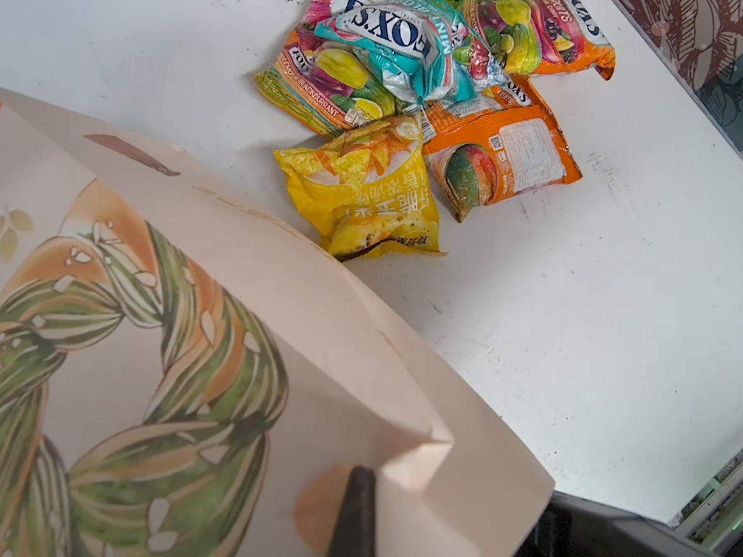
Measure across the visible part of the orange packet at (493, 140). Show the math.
Actual span ≈ 8.9 cm
Endpoints: (478, 96), (512, 195)
Apparent span = √((512 - 478)² + (195 - 96)²) = 105 px
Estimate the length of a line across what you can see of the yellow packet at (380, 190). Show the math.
Actual span ≈ 10.7 cm
Endpoints: (296, 206), (428, 182)
Apparent span = √((428 - 296)² + (206 - 182)²) = 134 px
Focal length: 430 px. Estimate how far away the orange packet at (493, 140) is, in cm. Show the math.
Distance = focal length · actual span / apparent span = 430 · 8.9 / 105 = 36.4 cm
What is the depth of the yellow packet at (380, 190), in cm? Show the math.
Distance = focal length · actual span / apparent span = 430 · 10.7 / 134 = 34.3 cm
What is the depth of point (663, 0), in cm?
51.7
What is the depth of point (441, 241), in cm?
38.6
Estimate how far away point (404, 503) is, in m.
0.082
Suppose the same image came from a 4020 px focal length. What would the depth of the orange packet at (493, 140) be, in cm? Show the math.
Distance = focal length · actual span / apparent span = 4020 · 8.9 / 105 = 340.7 cm
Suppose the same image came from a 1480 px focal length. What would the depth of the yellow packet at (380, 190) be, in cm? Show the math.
Distance = focal length · actual span / apparent span = 1480 · 10.7 / 134 = 118.2 cm
